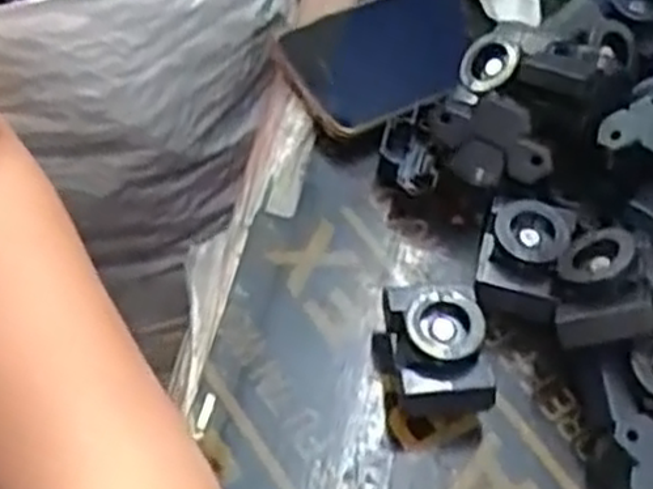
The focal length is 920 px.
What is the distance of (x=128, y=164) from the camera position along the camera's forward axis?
578 millimetres

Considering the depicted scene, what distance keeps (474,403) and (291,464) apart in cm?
7.9

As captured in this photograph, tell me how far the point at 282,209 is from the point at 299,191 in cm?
1.7

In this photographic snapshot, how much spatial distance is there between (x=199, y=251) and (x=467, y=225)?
13.0 cm

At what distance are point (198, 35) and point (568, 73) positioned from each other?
21.0cm

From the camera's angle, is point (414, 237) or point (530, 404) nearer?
point (530, 404)

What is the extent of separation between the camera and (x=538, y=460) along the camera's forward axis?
0.384 metres

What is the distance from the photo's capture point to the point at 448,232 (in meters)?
0.445

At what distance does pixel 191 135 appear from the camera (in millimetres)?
588

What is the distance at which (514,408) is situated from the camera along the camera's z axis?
15.59 inches

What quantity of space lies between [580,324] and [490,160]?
0.088 meters

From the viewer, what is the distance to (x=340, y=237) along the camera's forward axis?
441 mm

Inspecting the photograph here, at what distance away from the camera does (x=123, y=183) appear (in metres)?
0.598

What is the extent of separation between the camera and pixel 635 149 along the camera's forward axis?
0.405 metres

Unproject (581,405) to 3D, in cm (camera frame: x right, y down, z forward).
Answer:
(11.0, 7.0, 39.7)

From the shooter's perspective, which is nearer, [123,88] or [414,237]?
[414,237]

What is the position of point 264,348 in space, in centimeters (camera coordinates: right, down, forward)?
(-2.7, 4.5, 40.1)

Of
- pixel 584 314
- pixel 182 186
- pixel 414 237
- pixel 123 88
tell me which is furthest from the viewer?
pixel 182 186

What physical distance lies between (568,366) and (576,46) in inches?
5.89

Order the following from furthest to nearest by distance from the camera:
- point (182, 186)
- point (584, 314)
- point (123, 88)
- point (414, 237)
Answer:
point (182, 186)
point (123, 88)
point (414, 237)
point (584, 314)

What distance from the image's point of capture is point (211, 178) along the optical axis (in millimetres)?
635

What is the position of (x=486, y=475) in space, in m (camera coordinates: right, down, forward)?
(0.066, 0.095, 0.378)

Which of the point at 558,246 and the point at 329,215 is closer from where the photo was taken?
the point at 558,246
